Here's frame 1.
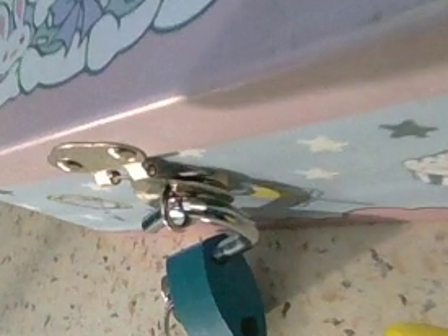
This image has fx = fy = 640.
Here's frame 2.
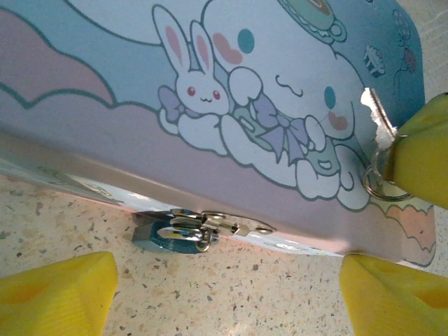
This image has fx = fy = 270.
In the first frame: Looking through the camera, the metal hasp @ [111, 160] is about 0.112 m away.
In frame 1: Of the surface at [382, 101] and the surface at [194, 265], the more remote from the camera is the surface at [194, 265].
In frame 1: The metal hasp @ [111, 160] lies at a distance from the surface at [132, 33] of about 0.026 m.
